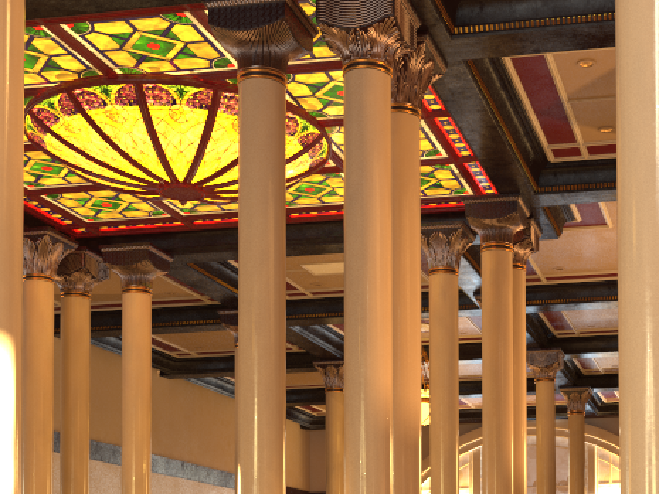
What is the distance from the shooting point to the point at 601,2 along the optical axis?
1020 centimetres

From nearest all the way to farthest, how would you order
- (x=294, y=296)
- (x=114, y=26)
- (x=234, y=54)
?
(x=234, y=54) → (x=114, y=26) → (x=294, y=296)

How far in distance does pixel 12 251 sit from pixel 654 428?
10.5 feet

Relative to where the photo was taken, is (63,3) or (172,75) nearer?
(63,3)

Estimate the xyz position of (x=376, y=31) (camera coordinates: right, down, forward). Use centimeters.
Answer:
(34, -153, 978)

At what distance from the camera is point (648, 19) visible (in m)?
5.53

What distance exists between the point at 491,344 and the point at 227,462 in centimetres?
1470

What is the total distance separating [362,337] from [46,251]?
24.9 feet

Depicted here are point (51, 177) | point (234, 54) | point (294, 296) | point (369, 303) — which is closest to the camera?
point (369, 303)

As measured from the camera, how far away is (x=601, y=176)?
546 inches

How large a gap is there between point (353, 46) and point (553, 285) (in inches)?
382

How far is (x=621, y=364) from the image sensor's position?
5.26 m

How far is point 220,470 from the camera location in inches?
1065

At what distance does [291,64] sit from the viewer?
11.9m

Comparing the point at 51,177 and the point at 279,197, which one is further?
the point at 51,177

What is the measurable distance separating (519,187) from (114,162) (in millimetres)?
4161

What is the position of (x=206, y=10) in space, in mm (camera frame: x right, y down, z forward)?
(-963, -1816, 11044)

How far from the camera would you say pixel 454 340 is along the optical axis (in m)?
15.0

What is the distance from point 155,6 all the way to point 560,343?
1371 centimetres

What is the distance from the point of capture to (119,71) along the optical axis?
1226 centimetres

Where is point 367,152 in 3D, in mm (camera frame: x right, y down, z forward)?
(277, -677, 9613)

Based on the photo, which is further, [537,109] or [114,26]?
[537,109]

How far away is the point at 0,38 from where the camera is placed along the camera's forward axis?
664 centimetres
